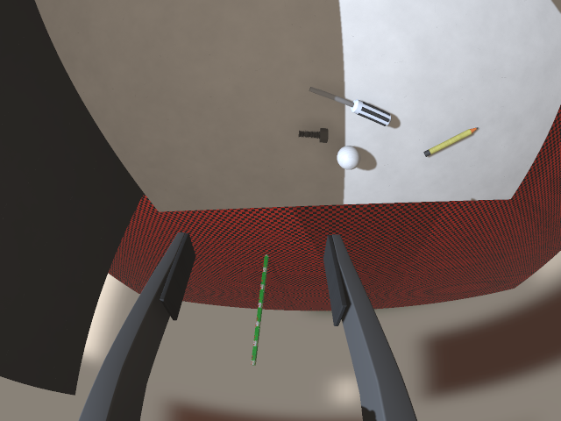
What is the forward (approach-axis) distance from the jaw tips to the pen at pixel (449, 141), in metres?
Approximately 0.251 m.

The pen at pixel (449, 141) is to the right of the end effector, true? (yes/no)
yes

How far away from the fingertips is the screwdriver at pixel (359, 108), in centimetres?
It's 27.2 cm.

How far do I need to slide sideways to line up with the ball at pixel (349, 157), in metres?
I'd say 0.117 m to the right.

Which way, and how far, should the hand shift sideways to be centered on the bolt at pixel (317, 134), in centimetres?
Close to 6.8 cm to the right.

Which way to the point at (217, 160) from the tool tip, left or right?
Left!

